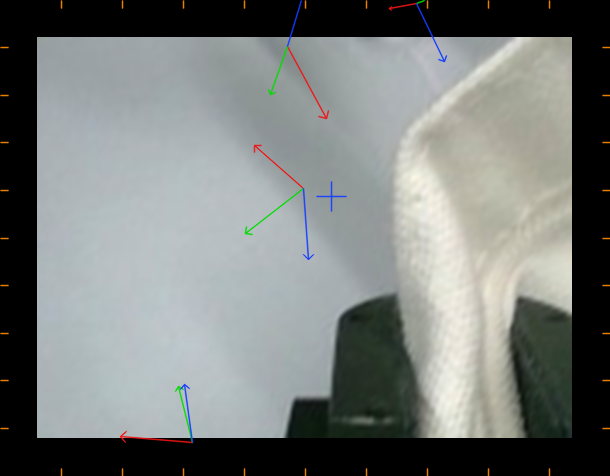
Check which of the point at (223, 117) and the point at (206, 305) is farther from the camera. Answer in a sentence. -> Of the point at (223, 117) and the point at (206, 305), the more distant from the viewpoint is the point at (223, 117).
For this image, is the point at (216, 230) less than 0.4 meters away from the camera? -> Yes
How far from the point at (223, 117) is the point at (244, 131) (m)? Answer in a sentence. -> A string stretched from the point at (244, 131) to the point at (223, 117) would measure 0.006 meters.
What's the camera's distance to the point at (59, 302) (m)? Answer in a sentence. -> The depth of the point at (59, 302) is 0.148 meters.
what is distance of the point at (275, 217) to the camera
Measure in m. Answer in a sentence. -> Relative to the camera, the point at (275, 217) sits at a depth of 0.154 meters.
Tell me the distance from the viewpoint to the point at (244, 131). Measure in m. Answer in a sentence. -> The distance from the camera to the point at (244, 131) comes out to 0.166 meters.
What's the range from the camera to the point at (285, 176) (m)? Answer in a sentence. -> From where the picture was taken, the point at (285, 176) is about 0.159 meters away.
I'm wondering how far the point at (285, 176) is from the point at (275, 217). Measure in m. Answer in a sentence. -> The estimated distance from the point at (285, 176) to the point at (275, 217) is 0.010 meters.
